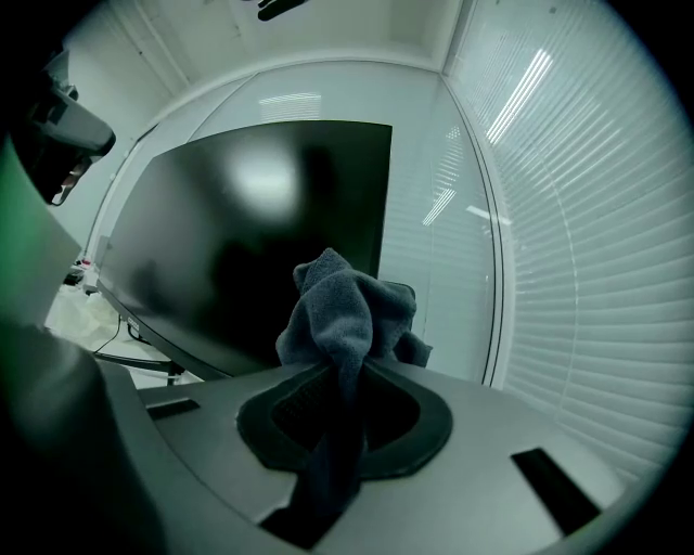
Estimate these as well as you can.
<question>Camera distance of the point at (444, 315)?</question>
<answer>32.3 cm</answer>
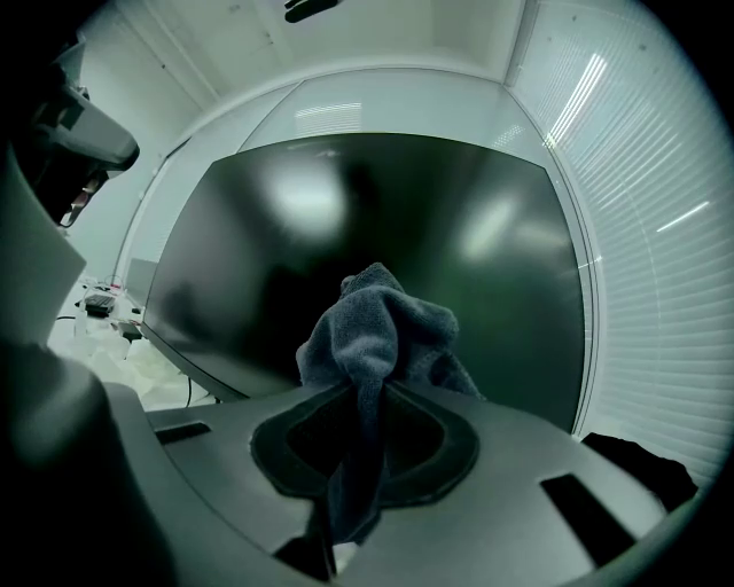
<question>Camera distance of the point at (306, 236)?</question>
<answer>16.4 cm</answer>
